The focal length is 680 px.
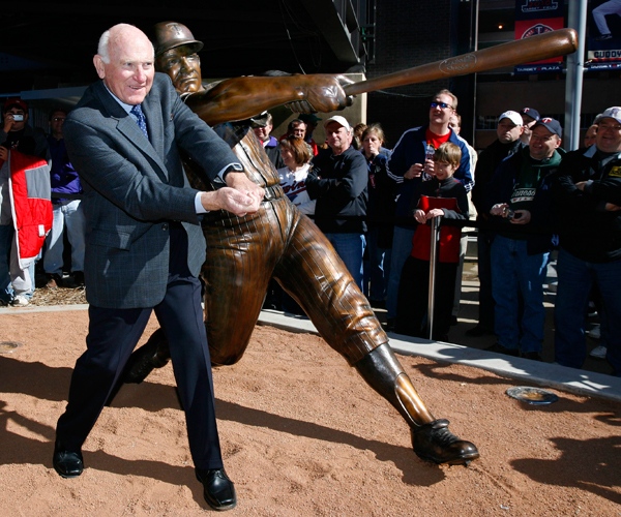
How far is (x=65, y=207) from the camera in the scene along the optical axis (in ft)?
26.7

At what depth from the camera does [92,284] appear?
9.26 ft

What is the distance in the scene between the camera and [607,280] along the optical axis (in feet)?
15.3

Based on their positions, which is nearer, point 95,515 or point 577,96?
point 95,515

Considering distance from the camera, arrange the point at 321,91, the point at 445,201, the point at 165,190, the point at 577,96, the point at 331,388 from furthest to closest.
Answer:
the point at 577,96 → the point at 445,201 → the point at 331,388 → the point at 321,91 → the point at 165,190

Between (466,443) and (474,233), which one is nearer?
(466,443)

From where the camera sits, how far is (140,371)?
13.8 ft

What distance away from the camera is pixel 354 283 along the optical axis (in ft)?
11.4

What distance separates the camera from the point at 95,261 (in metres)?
2.79

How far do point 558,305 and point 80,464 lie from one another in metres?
3.46

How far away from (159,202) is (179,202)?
75mm

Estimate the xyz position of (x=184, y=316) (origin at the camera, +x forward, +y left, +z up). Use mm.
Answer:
(2869, 534, -249)

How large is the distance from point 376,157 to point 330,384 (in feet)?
10.5

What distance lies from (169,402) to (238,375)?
584mm

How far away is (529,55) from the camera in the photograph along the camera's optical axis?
8.54 feet

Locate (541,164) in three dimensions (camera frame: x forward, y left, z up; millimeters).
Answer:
(5312, -1821, 737)

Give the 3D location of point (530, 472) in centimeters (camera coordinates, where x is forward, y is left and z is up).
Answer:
(323, -105, -102)

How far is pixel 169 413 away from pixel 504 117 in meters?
3.92

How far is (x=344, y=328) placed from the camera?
3336 millimetres

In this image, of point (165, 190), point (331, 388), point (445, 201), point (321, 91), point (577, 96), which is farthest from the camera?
point (577, 96)

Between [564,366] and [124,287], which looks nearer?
[124,287]

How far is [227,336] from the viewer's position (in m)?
3.43

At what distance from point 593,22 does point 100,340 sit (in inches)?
392
